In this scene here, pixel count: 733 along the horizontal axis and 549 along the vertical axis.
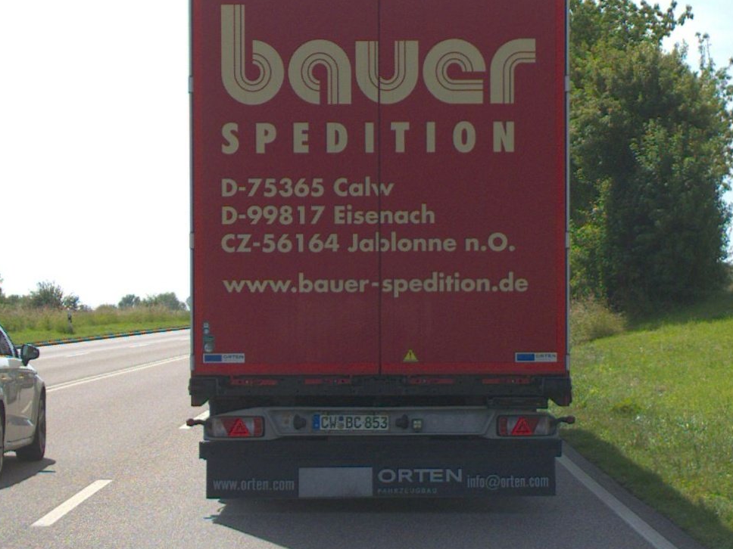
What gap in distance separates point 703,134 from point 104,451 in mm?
40445

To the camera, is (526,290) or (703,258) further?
(703,258)

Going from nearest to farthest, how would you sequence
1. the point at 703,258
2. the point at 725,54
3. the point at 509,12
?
1. the point at 509,12
2. the point at 703,258
3. the point at 725,54

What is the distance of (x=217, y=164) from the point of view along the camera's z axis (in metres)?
17.0

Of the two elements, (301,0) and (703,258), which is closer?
(301,0)

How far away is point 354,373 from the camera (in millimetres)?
16954

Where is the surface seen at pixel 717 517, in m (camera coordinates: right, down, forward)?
(2.32, 1.60, 17.15)

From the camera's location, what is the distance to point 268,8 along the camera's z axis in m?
16.9

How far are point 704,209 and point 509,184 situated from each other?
151ft

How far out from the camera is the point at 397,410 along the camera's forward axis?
19.2m

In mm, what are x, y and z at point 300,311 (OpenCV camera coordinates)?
(-433, 240, 16954)

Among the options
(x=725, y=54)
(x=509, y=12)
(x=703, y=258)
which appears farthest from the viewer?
(x=725, y=54)

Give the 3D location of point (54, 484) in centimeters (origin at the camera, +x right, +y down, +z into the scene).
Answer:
(-242, 162, 2008)

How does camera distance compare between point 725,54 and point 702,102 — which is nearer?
point 702,102

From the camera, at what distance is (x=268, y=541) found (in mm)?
15639

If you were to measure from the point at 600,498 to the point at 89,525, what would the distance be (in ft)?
13.5

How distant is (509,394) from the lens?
55.7 ft

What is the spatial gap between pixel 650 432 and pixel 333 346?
10100 mm

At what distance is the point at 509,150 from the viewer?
16.9 metres

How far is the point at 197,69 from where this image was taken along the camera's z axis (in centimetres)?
1699

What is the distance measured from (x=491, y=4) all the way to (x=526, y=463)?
2.99 m

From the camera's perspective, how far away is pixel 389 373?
17.0 m

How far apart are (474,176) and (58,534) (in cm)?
355
